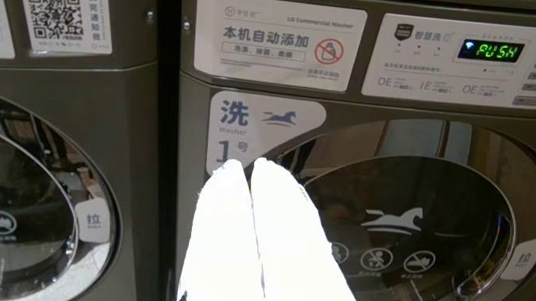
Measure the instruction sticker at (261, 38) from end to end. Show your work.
Real span ≈ 19.4 cm
Endpoints: (196, 30), (356, 52)
Apparent span = sqrt((356 - 196)^2 + (52 - 30)^2) = 162 px
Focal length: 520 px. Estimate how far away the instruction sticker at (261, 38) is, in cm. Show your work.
Distance from the camera = focal length * real span / apparent span = 520 * 19.4 / 162 = 62.3 cm
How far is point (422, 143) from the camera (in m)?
0.70
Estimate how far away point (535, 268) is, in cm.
89.3
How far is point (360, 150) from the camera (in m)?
0.72
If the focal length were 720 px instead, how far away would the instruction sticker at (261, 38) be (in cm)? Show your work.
Distance from the camera = focal length * real span / apparent span = 720 * 19.4 / 162 = 86.2 cm
